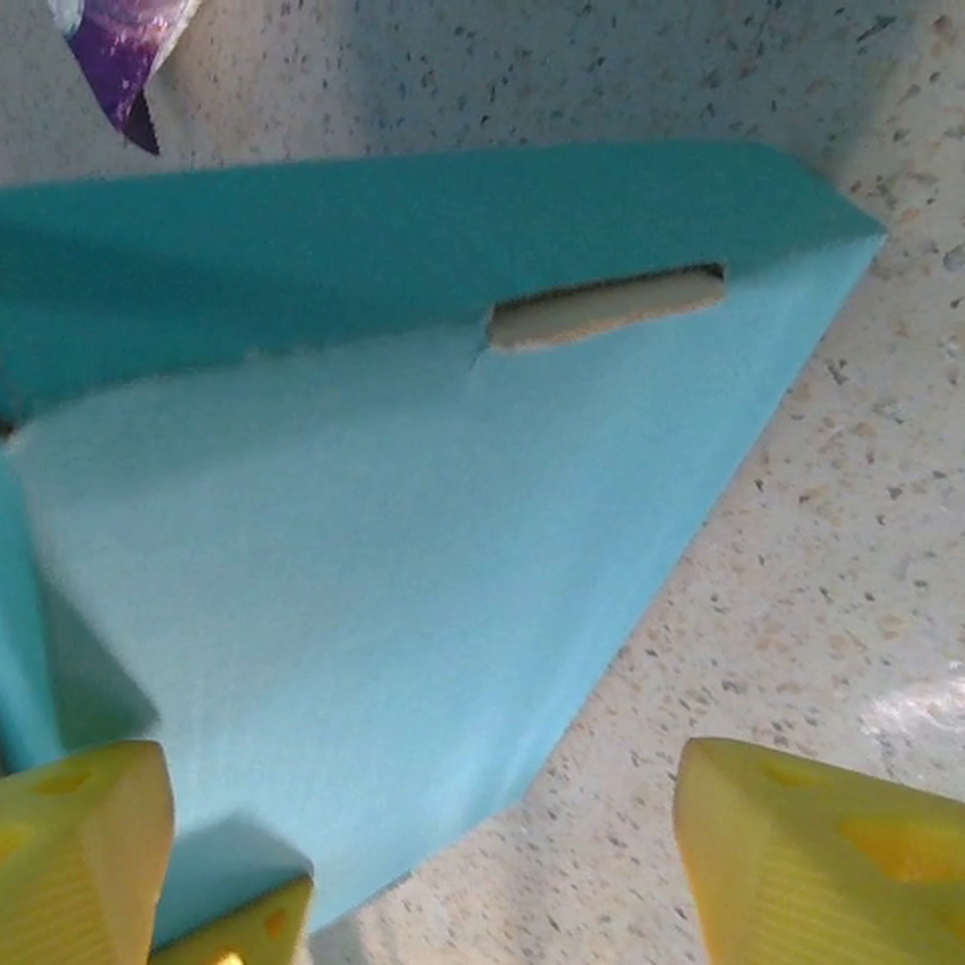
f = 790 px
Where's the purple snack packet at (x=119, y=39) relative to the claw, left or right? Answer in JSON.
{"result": "left"}
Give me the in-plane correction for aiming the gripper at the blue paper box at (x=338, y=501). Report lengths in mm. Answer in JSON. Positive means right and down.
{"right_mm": -9, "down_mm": -34}
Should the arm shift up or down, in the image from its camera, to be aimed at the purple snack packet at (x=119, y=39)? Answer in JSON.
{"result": "up"}
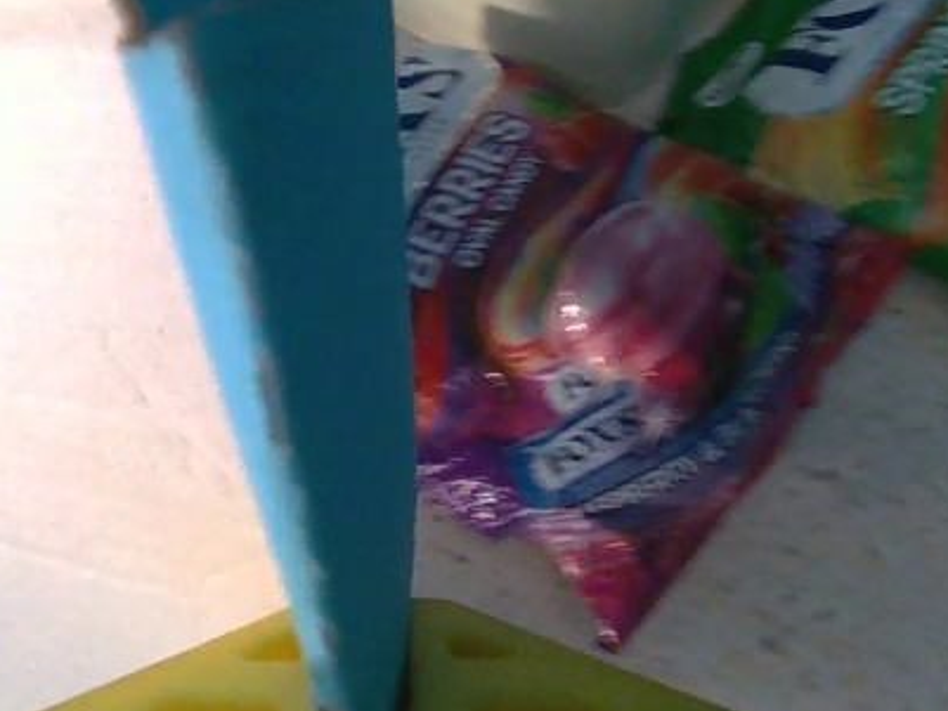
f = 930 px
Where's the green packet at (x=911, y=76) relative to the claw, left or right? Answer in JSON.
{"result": "right"}
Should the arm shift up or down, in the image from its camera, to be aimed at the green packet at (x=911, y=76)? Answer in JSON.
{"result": "up"}
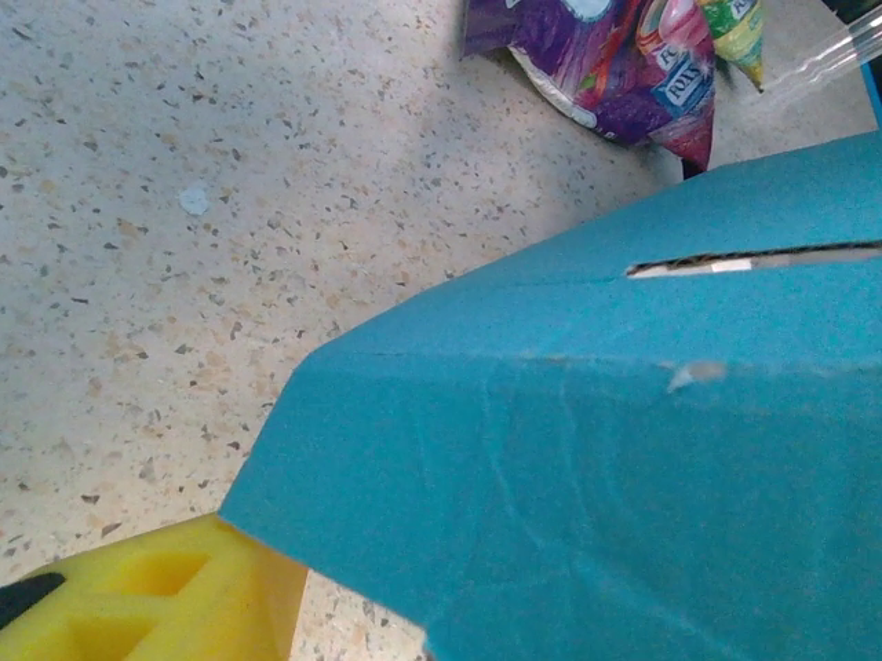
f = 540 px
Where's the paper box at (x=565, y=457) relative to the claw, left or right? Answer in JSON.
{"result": "right"}
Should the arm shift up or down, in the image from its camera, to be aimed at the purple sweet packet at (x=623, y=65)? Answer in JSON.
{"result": "up"}
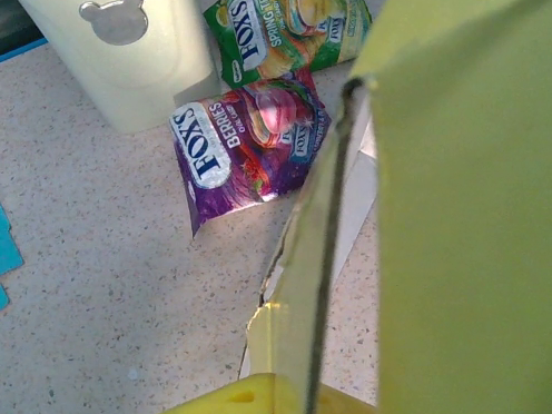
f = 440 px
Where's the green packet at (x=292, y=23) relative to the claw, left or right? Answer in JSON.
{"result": "right"}
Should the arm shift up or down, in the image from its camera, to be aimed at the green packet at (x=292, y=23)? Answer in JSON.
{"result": "up"}
